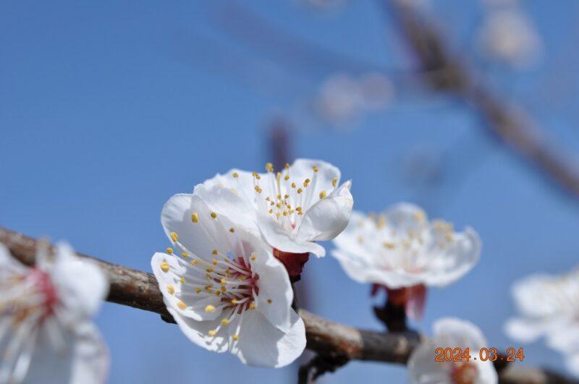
Q: Looking at this photo, what's the depth of the surface at (399, 233) (cm)?
A: About 16.3 centimetres
Q: what is distance between the white flower on branch at (226, 286) and the white petal at (273, 290)
(in cm)
A: About 0.8 centimetres
Q: Quick one: depth of the white petal at (273, 290) (cm)?
A: About 11.3 centimetres
Q: Can you measure the surface at (165, 299) to the surface at (334, 204) (cm)?
A: About 2.5 centimetres
Q: How far back from the lens is the white flower on branch at (226, 286) (cm)?
A: About 11.9 centimetres
Q: camera to the surface at (334, 204) distance pls
(in cm)
A: About 11.3 centimetres
Q: Please tell me the depth of the surface at (255, 323) as seen from the camera. (in cm)
A: About 11.7 centimetres
